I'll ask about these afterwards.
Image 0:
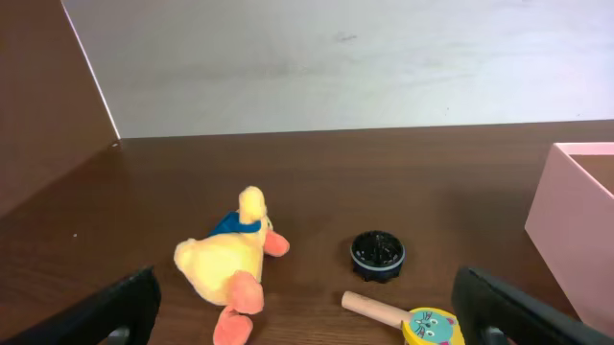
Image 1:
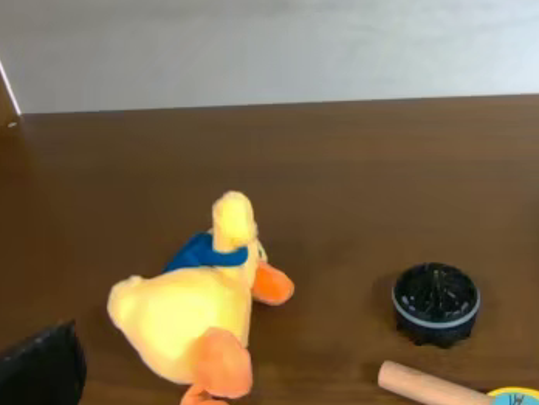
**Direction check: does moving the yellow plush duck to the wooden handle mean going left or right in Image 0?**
right

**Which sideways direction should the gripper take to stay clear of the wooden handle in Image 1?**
left

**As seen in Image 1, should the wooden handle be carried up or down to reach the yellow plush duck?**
up

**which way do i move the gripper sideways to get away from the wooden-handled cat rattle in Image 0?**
left

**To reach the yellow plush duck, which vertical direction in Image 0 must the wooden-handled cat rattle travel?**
up

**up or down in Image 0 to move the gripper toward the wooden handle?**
down

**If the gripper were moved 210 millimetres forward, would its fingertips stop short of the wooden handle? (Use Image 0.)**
no

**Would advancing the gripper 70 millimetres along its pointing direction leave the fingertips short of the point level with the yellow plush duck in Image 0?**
yes

